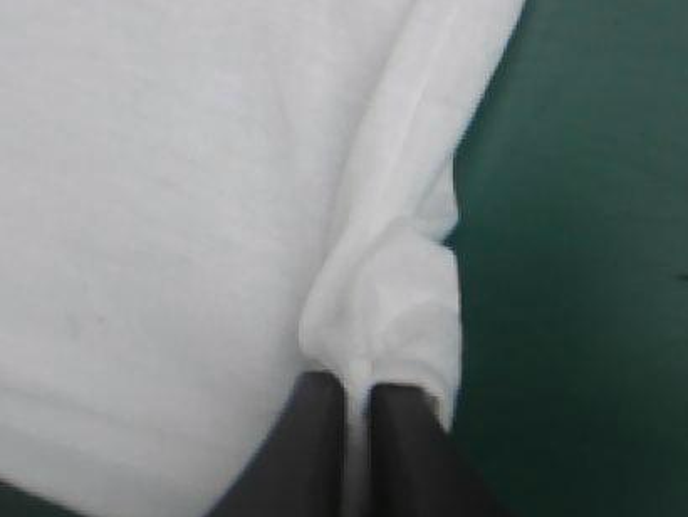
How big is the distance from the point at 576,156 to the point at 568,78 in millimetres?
15

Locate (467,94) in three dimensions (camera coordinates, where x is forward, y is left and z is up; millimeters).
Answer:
(146, -22, 29)

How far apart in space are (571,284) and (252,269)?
59 mm

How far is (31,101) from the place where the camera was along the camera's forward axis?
0.546ft

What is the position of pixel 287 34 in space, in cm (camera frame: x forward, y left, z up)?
(15.7, 1.1, 4.3)

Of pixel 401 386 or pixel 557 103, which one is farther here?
pixel 557 103

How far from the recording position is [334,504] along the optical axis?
87 mm

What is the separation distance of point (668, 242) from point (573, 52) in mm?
38

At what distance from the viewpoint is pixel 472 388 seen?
155 mm

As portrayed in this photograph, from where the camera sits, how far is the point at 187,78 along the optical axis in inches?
6.34

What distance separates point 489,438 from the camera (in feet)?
0.508

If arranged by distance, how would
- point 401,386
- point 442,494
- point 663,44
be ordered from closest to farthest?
point 442,494 → point 401,386 → point 663,44

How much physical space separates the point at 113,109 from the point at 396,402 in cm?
9.0

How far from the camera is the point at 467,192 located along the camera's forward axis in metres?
0.155

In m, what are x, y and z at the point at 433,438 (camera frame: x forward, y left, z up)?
(0.099, -0.011, -0.021)

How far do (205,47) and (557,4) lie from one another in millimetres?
67

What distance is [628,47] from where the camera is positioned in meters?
0.148

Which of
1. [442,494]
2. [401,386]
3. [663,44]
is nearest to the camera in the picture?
[442,494]

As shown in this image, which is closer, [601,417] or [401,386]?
[401,386]

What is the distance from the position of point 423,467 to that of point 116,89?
0.346ft

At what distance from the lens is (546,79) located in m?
0.152

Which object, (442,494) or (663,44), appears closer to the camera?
(442,494)

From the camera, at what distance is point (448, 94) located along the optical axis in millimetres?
145
